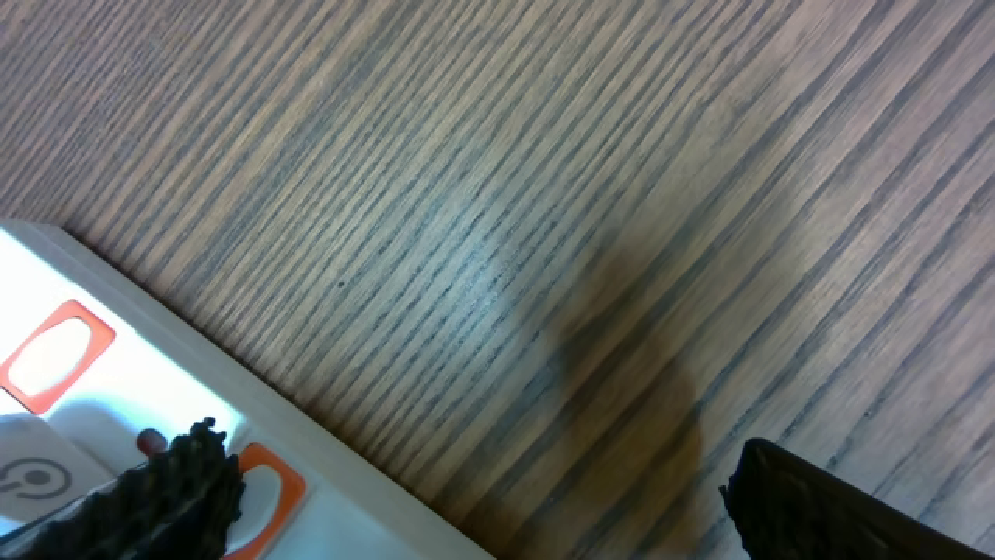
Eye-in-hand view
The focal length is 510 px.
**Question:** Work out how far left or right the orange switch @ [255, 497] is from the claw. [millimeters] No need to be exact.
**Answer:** 48 left

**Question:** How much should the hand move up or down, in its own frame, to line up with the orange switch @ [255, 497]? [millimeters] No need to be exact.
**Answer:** 12 down

